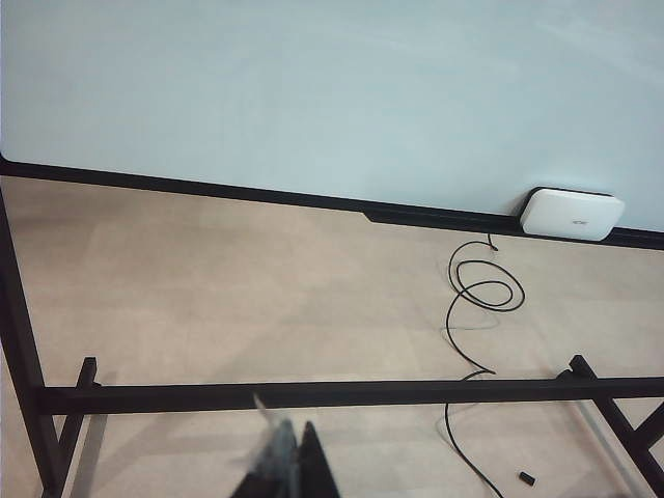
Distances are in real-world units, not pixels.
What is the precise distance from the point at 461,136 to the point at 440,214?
0.098 m

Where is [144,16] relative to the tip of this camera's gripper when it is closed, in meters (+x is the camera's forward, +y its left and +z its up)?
(0.310, 0.159, 0.238)

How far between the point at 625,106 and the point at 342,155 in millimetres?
324

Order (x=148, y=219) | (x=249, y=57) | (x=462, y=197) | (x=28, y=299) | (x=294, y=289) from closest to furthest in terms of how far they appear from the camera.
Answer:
1. (x=249, y=57)
2. (x=462, y=197)
3. (x=28, y=299)
4. (x=294, y=289)
5. (x=148, y=219)

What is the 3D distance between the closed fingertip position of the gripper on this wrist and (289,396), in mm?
710

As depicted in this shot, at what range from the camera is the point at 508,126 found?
526 mm

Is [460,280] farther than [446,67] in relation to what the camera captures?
Yes

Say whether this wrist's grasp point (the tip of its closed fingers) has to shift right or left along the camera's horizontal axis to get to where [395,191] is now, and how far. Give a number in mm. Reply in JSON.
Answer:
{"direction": "right", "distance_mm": 74}

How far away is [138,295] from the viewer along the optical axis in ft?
4.211

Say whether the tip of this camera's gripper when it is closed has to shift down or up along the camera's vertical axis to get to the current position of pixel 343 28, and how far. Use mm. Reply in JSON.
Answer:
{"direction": "up", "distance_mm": 243}

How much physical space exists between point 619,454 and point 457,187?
1.025 metres

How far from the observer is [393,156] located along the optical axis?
527mm

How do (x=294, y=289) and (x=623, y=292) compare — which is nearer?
(x=294, y=289)

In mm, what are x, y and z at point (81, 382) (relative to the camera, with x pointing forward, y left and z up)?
(947, 519, -264)

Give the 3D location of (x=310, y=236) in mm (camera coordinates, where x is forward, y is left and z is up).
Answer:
(1681, 108, 51)

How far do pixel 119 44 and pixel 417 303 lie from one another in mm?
1222

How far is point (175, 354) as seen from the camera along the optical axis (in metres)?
1.154

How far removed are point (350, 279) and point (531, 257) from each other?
808mm

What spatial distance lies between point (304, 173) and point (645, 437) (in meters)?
1.060

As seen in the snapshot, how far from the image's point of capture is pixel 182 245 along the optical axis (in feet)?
4.900

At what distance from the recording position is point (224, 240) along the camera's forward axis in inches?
61.35

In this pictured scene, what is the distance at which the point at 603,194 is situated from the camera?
60.3cm

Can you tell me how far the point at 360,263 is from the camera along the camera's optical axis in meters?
1.614

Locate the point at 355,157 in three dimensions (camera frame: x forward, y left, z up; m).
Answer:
(0.520, -0.016, 0.103)

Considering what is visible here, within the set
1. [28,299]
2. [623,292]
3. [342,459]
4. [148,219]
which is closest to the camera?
[342,459]

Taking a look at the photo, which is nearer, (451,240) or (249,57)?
(249,57)

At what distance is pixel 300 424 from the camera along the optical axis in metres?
1.071
